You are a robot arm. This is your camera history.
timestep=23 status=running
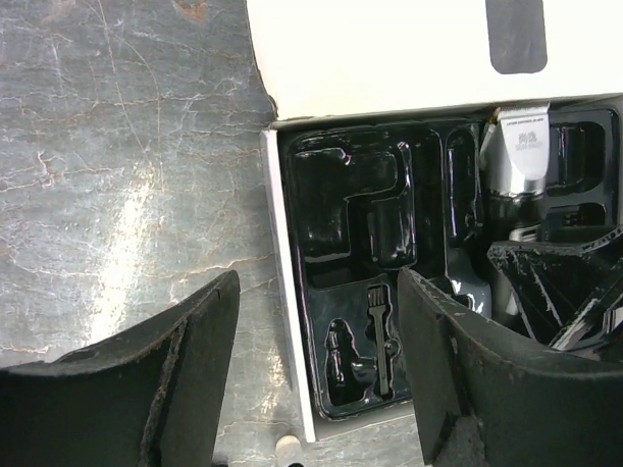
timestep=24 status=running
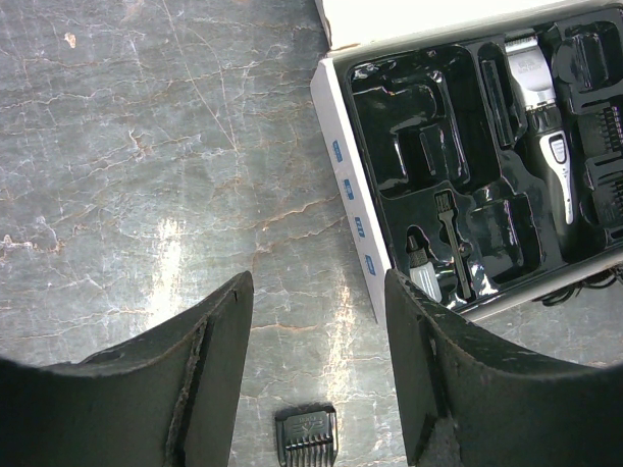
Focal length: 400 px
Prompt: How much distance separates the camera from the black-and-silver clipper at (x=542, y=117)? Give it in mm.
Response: Maybe 306 millimetres.

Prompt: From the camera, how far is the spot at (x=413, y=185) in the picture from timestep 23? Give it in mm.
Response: Around 298 millimetres.

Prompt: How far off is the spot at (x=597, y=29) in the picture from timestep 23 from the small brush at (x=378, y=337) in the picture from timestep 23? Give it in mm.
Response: I get 262 millimetres.

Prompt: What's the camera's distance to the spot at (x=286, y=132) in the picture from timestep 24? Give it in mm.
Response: The camera is 318 millimetres from the spot at (x=286, y=132) in the picture from timestep 24.

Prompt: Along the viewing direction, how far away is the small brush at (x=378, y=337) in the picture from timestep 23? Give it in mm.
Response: The depth is 274 millimetres.

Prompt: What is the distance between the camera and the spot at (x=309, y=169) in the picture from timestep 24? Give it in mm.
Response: It's about 322 millimetres away.

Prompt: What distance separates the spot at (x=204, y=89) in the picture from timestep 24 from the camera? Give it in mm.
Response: I'd estimate 305 millimetres.

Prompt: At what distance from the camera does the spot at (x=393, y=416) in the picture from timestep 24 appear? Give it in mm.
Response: About 342 millimetres from the camera.

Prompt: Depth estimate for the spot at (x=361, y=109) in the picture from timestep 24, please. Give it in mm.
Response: Estimated at 319 millimetres.

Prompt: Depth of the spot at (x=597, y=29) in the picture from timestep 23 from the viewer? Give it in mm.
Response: Roughly 268 millimetres from the viewpoint.

